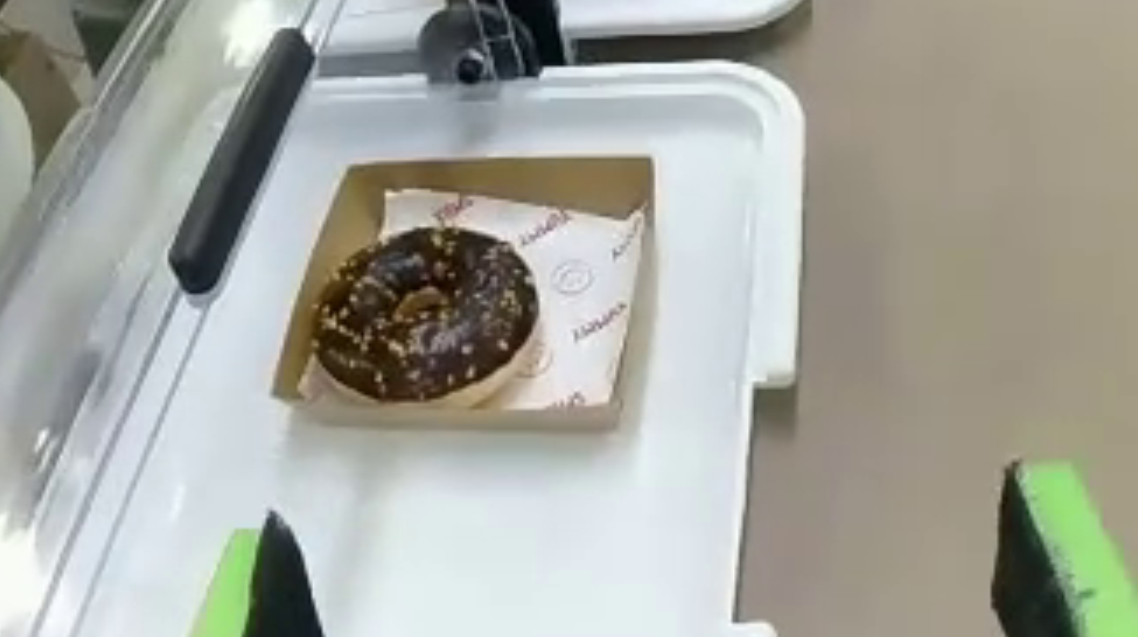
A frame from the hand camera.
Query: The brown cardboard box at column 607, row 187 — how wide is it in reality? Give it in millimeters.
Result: 147 mm
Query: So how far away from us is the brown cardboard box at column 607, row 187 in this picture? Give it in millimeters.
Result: 553 mm
